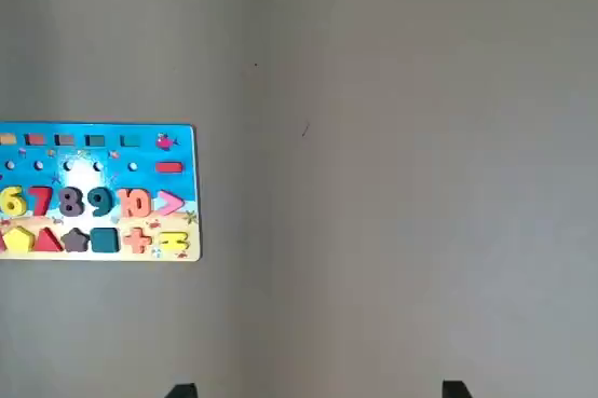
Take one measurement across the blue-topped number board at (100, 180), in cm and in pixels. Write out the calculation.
Physical span ≈ 17.8 cm
Opposite edges: (100, 123), (100, 259)
Apparent span = 259 − 123 = 136 px
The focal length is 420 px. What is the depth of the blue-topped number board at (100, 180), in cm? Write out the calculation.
Distance = focal length × physical span ÷ apparent span = 420 × 17.8 ÷ 136 = 55.0 cm
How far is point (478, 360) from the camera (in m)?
0.59
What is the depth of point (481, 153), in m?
0.53
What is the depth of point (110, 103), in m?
0.52
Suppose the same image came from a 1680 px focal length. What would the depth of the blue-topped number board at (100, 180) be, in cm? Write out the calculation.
Distance = focal length × physical span ÷ apparent span = 1680 × 17.8 ÷ 136 = 219.9 cm
